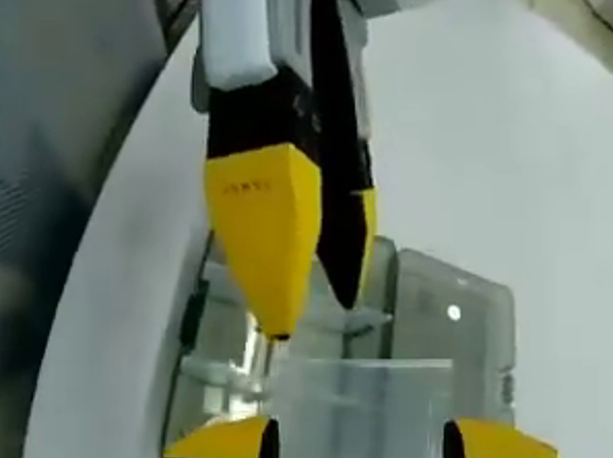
How far does the camera sit from pixel (457, 155) (cm)?
Answer:
It's 41.1 cm away.
What's the camera's distance to the box at (448, 312) (cm)?
Answer:
Close to 29.7 cm.
Can you tell me which is farther away, pixel (360, 38) or pixel (106, 194)?
Answer:
My answer is pixel (106, 194).
is the camera less than 70 cm away from pixel (411, 238)
Reply YES or NO.
Answer:
YES
what depth is pixel (583, 333) at
In cm, please.
Answer:
37.7 cm, roughly.
Judging by depth only, is pixel (467, 240) nearer to the viewer than pixel (195, 190)? Reply YES or NO.
Answer:
NO
Find the real distance, not the image one, between the box at (448, 312) and pixel (106, 194). In cm, please.
Answer:
I get 25.2 cm.
